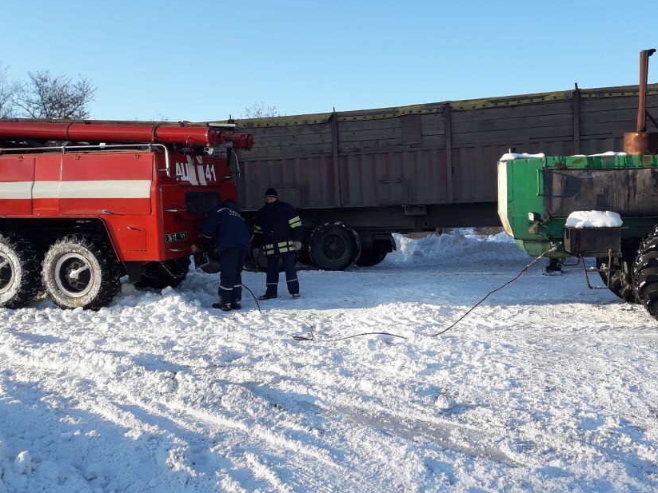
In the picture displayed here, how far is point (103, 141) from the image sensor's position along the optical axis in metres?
8.27

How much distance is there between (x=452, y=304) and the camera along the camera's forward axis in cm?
749

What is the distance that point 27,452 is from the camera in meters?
3.53

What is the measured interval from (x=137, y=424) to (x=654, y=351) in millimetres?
4267

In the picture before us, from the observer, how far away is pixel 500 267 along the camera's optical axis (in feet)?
38.6

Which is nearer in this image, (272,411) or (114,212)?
(272,411)

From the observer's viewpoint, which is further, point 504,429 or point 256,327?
point 256,327

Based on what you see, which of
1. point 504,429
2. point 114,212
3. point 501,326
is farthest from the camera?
point 114,212

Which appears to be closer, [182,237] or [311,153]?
[182,237]

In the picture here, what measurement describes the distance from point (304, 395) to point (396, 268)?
7.68 metres

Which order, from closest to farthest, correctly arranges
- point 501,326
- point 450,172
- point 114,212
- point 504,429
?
point 504,429
point 501,326
point 114,212
point 450,172

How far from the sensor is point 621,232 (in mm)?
6748

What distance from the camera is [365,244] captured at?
12.3 m

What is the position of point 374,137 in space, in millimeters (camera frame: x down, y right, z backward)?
(-2155, 898, -11844)

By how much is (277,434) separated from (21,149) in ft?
19.6

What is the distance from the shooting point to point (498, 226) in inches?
453

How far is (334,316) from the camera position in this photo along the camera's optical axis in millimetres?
7118

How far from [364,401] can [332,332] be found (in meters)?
2.03

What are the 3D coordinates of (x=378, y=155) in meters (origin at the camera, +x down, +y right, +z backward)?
(-1.79, 0.98, -11.85)

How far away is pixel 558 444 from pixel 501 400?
71 centimetres

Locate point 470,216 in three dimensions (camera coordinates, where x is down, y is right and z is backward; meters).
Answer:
(-0.59, 2.76, -11.70)

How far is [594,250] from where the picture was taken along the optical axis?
6475 millimetres

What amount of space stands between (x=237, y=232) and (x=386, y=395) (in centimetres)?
398
